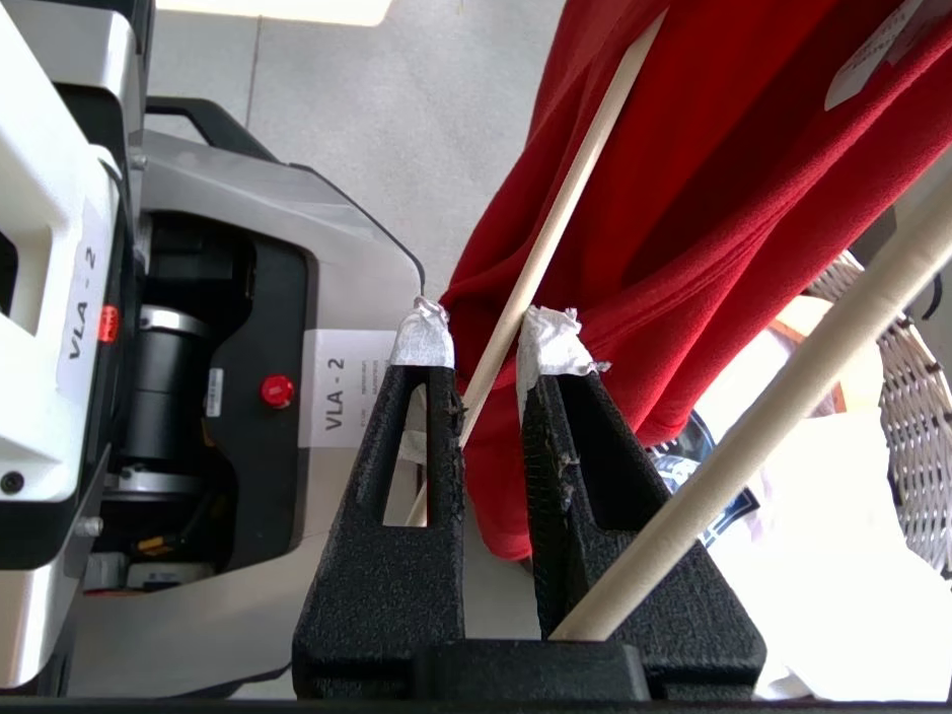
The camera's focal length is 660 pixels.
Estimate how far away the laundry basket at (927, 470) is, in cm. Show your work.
Real size ≈ 19.4 cm
Edges: (909, 319), (941, 574)
Size in pixels = √((941 − 909)² + (574 − 319)²) = 257 px
Depth = focal length × real size ÷ size in pixels = 660 × 19.4 ÷ 257 = 49.8 cm
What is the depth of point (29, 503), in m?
0.331
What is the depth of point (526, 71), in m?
0.964
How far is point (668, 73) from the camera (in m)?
0.118
